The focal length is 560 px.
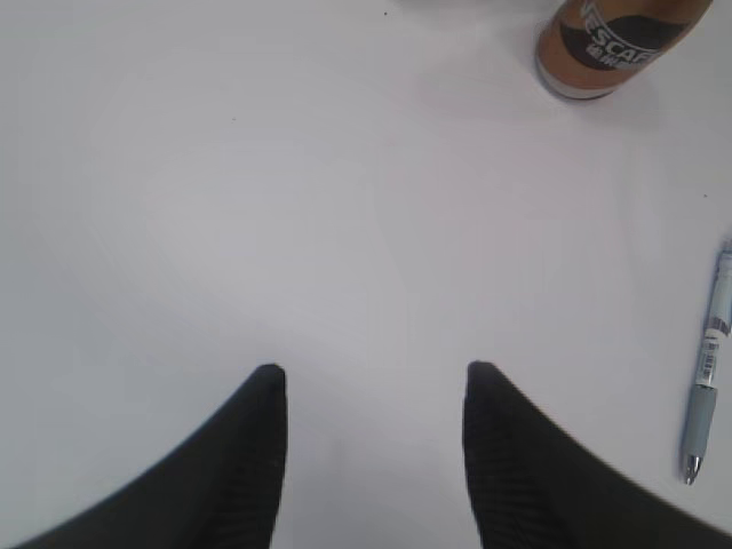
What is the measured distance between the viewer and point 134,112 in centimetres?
30.9

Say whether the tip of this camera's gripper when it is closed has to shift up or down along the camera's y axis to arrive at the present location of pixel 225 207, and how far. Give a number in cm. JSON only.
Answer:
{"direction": "up", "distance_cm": 5.8}

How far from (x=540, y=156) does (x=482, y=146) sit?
0.119ft

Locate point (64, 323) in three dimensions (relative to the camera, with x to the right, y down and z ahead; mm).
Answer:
(-152, 34, 287)

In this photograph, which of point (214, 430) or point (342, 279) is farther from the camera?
point (342, 279)

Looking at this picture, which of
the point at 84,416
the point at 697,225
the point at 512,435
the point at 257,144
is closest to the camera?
the point at 512,435

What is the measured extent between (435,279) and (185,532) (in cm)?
26.1

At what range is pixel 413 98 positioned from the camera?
33.3 centimetres

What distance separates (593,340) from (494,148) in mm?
125

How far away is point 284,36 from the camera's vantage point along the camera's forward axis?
32.8 centimetres

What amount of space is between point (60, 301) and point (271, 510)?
0.756ft

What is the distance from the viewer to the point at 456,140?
1.091ft

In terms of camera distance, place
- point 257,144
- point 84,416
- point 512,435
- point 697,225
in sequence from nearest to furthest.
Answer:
point 512,435
point 84,416
point 257,144
point 697,225

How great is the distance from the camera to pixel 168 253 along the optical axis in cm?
29.9

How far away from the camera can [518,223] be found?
0.33 m

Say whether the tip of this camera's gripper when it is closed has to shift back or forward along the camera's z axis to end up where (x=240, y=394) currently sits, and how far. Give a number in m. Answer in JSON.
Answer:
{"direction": "back", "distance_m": 0.018}

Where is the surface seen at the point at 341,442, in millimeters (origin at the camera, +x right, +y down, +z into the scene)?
(-13, 98, 296)

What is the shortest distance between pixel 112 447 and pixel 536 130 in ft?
0.95

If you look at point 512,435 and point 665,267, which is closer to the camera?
point 512,435

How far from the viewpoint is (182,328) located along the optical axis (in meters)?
0.29

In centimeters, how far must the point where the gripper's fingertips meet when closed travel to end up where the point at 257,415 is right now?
3.4

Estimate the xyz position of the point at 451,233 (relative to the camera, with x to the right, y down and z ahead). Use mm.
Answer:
(49, -13, 323)

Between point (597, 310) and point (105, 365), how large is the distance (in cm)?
27.0

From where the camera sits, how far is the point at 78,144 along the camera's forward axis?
0.30 metres

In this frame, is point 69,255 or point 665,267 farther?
point 665,267

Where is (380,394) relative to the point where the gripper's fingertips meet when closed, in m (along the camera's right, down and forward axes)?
(0.005, 0.042, 0.182)

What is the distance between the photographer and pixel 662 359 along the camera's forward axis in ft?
1.08
